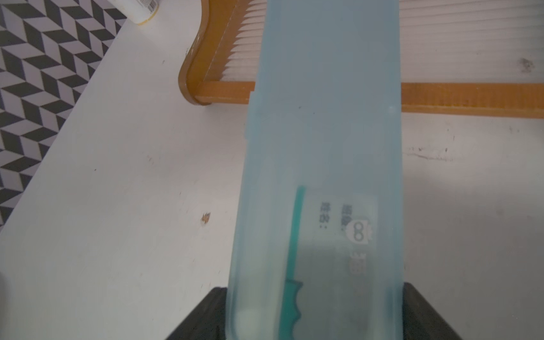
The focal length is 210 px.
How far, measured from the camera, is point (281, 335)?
0.08 metres

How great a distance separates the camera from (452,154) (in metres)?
0.14

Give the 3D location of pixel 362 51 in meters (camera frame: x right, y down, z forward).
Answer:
(0.048, -0.058, 0.107)

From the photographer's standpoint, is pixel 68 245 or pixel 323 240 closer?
pixel 323 240

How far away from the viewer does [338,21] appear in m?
0.11

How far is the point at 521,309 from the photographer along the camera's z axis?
11.0 centimetres

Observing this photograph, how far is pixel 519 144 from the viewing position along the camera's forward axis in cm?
13.2

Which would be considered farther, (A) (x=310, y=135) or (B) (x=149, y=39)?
(B) (x=149, y=39)

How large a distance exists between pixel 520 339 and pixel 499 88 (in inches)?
5.50

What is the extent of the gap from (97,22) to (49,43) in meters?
0.09

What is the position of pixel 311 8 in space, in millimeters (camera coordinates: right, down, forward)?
(23, -86, 120)

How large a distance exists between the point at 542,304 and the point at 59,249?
431mm

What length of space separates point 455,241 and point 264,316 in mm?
133

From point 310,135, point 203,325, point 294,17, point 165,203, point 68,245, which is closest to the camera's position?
point 203,325

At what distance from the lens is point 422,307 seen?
0.07 m

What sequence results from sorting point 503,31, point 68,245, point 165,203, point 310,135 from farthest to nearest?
point 68,245, point 165,203, point 503,31, point 310,135

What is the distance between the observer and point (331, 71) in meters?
0.11

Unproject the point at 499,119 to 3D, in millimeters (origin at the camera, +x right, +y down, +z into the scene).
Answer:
(165, -34, 140)

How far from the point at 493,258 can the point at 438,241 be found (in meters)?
0.03

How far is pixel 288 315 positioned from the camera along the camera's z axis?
3.17 inches

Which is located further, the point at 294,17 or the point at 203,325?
the point at 294,17

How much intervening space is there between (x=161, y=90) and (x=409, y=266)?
1.084 feet

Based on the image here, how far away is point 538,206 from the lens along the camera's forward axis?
0.12 meters
